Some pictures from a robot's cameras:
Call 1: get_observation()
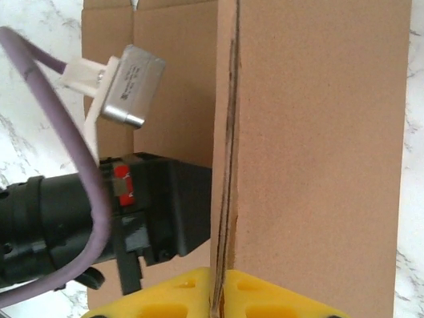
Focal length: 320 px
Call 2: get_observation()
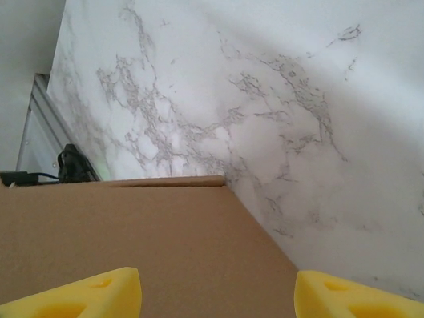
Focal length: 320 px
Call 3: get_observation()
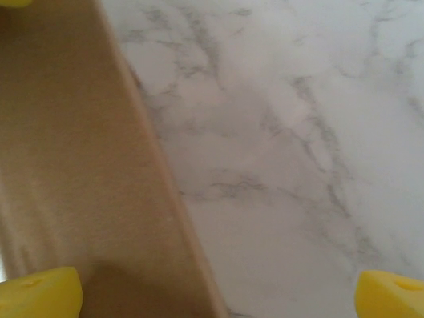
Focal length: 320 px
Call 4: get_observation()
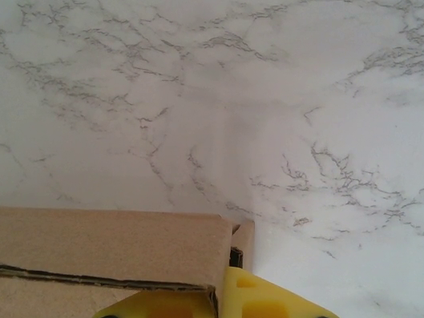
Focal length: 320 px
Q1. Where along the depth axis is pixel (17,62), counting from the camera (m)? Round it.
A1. 0.30 metres

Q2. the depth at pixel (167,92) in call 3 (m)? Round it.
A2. 0.28 metres

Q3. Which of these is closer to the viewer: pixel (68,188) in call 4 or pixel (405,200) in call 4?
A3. Pixel (405,200) in call 4

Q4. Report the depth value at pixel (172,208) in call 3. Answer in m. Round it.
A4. 0.10 metres

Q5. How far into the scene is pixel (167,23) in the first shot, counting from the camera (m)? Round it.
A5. 0.26 metres

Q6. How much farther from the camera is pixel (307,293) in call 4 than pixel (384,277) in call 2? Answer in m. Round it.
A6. 0.07 metres

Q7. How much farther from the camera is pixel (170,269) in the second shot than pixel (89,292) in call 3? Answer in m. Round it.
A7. 0.07 metres

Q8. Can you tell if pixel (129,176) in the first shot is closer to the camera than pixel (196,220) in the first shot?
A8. Yes

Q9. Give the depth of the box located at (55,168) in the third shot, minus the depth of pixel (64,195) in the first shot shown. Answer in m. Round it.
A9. -0.07 metres

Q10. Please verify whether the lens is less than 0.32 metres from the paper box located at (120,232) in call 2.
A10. Yes

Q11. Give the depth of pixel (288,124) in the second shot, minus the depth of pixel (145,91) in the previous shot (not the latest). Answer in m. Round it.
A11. -0.06 metres

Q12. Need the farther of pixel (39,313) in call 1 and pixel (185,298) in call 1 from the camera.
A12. Pixel (39,313) in call 1

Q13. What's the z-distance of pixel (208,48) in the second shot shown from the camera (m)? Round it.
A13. 0.28 metres

